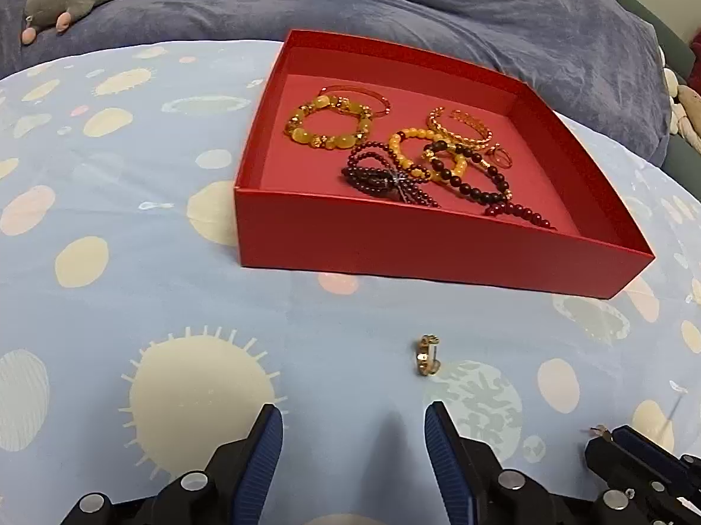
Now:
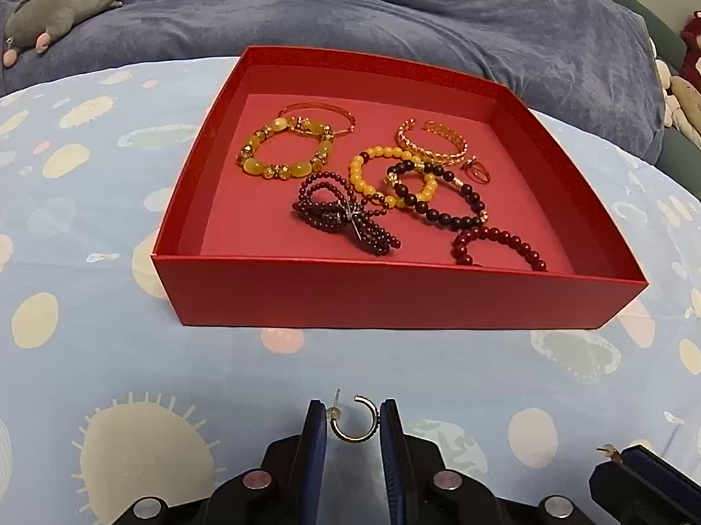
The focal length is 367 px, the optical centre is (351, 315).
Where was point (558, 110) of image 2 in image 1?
[568, 111]
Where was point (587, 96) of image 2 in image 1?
[596, 100]
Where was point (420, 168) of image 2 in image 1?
[451, 149]
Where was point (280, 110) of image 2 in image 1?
[320, 90]
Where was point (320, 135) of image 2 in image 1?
[360, 114]
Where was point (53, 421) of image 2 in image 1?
[100, 355]
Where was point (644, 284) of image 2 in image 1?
[650, 257]
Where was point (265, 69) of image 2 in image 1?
[305, 52]
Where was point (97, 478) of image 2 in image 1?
[148, 411]
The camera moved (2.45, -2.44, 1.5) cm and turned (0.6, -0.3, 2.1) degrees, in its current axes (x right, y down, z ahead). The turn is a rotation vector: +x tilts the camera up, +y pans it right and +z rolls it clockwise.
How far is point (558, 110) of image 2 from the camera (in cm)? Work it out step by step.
Match in image 1: (568, 111)
Lens distortion: too large to triangulate
Depth: about 73.1 cm
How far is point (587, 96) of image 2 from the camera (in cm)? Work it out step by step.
Match in image 1: (596, 100)
Lens distortion: too large to triangulate
Depth: about 72.4 cm
